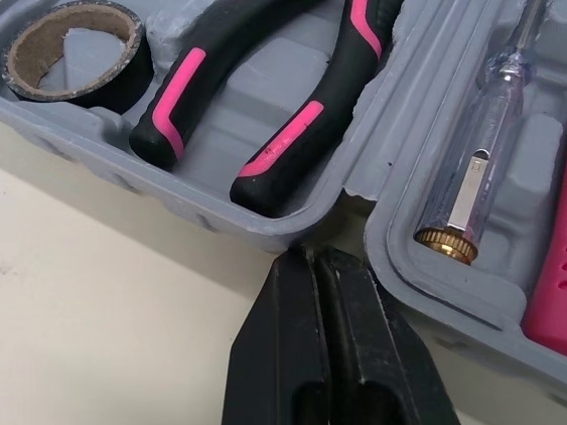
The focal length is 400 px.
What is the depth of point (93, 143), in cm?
9.4
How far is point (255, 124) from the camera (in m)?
0.114
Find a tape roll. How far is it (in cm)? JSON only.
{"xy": [85, 90], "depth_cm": 10.8}
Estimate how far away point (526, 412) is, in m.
0.086
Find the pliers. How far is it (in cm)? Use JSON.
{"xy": [300, 129], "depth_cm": 9.5}
